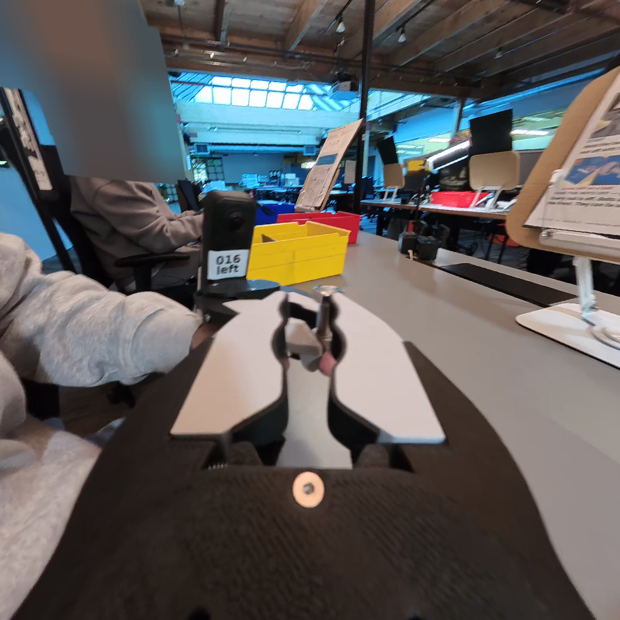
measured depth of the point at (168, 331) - 273 mm.
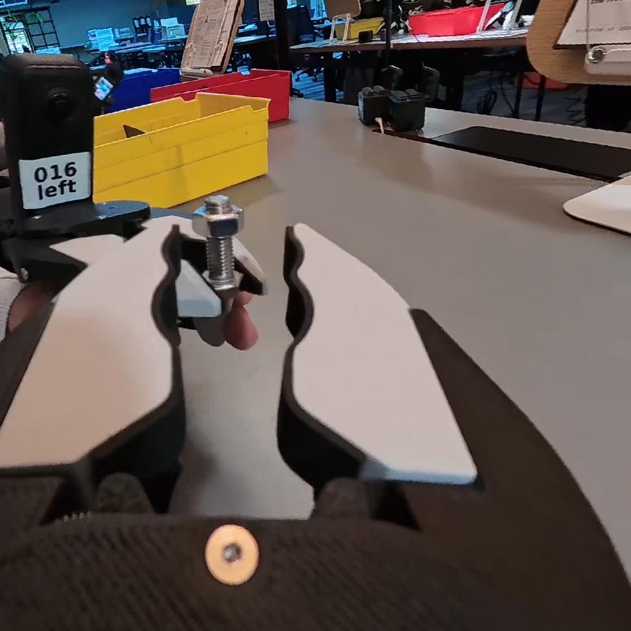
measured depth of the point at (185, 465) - 236 mm.
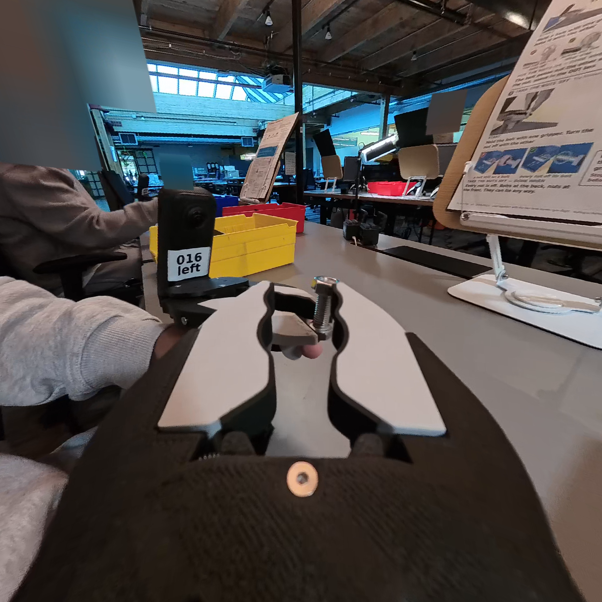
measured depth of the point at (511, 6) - 2857 mm.
